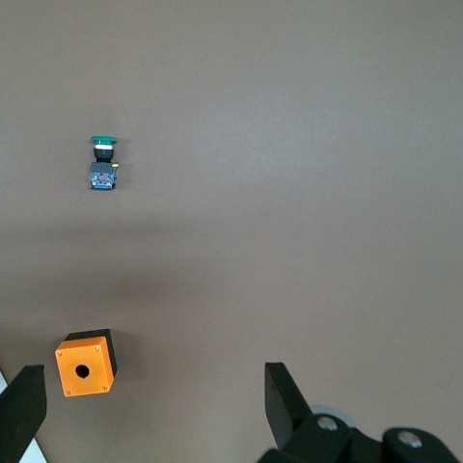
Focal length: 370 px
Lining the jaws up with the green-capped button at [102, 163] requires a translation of 9.9 cm left and 11.6 cm up.
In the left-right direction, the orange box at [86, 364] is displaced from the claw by 12.7 cm left.
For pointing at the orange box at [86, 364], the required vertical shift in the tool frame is down.
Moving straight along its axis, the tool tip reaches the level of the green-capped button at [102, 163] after 40.3 cm.
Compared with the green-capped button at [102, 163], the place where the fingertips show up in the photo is lower.
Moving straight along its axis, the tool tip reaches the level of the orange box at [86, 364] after 38.2 cm.
